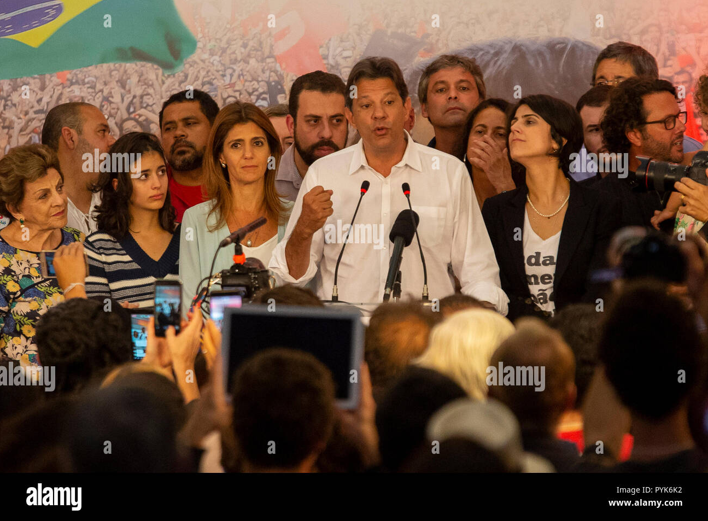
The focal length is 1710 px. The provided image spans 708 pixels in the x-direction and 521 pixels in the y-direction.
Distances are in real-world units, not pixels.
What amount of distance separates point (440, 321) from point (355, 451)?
116 centimetres

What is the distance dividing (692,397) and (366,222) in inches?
158

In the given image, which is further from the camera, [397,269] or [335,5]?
[335,5]

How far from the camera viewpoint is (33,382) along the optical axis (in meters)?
5.30

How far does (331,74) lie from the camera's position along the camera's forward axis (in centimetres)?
922

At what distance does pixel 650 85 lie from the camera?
8.17 meters

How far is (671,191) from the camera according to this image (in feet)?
23.7

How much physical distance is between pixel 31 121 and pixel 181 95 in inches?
55.4

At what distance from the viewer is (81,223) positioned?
9.59m

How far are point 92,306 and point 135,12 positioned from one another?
519 cm

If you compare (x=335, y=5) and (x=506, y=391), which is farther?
(x=335, y=5)

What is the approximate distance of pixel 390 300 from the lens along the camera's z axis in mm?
6477

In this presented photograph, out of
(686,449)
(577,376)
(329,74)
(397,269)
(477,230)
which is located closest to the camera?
(686,449)

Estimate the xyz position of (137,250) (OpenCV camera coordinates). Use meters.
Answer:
(-1.04, -0.05, 8.21)

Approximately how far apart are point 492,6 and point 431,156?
6.98 ft

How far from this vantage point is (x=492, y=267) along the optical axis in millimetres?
7551

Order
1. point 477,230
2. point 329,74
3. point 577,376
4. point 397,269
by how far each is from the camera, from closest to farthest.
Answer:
point 577,376, point 397,269, point 477,230, point 329,74

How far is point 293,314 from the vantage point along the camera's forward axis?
4.76 m

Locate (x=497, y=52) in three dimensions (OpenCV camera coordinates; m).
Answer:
(0.84, -1.22, 10.03)

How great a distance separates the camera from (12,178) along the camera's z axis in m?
7.91

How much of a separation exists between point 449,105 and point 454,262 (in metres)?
1.58

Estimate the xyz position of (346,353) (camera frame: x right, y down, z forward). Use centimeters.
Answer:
(-2, 25, 466)

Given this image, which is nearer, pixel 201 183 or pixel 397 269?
pixel 397 269
